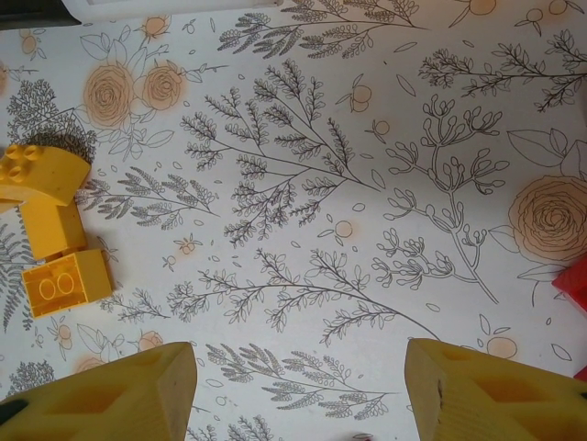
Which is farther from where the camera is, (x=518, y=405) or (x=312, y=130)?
(x=312, y=130)

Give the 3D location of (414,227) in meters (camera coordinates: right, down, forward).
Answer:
(0.059, 0.004, 0.178)

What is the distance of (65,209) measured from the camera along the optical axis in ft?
0.759

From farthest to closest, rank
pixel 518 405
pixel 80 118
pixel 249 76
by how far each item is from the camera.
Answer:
pixel 80 118, pixel 249 76, pixel 518 405

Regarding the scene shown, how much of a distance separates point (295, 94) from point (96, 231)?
15.9 cm

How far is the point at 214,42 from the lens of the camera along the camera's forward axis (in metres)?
0.205

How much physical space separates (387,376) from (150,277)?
152mm

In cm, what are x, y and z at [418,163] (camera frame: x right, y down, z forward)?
(6.0, -2.8, 17.6)

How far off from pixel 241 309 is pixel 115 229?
0.101m

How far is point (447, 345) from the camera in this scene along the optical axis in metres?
0.085

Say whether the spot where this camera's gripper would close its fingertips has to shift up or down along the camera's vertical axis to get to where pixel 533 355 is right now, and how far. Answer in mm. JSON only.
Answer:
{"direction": "down", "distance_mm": 27}

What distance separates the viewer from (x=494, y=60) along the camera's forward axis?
0.538 feet

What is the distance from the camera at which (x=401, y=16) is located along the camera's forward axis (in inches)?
6.87

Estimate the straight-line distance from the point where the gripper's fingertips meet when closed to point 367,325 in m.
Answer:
0.103

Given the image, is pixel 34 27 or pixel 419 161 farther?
pixel 34 27

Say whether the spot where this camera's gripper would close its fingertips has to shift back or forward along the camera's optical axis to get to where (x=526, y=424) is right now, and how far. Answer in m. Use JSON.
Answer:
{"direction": "back", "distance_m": 0.036}

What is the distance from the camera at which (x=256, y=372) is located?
20.8 cm

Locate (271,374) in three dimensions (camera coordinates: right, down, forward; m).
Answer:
(-0.014, 0.088, 0.205)

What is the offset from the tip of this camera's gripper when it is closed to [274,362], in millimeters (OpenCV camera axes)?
(-13, 46, 111)

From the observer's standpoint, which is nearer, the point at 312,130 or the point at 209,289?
the point at 312,130

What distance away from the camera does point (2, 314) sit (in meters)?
0.267

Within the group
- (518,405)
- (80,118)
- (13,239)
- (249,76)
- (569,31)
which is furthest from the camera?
(13,239)

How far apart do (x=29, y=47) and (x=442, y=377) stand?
31.4 centimetres

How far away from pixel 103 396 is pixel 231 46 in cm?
18.7

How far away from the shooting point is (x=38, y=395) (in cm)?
6.5

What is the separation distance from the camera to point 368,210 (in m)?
0.184

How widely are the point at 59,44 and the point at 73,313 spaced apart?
0.183 metres
